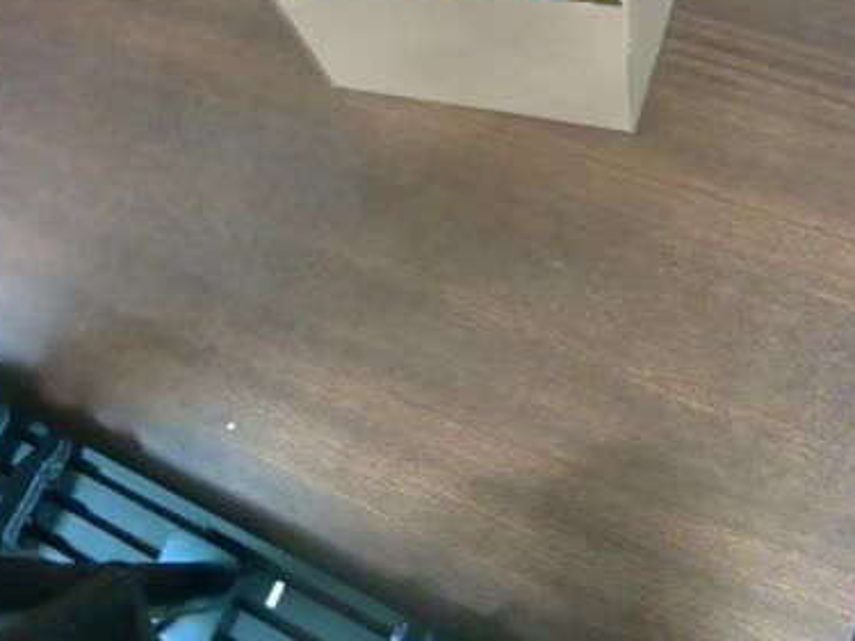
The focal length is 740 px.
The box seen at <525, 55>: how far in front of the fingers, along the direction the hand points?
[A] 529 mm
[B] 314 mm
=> B
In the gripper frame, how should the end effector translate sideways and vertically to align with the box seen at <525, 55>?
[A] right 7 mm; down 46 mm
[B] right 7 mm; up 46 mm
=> B
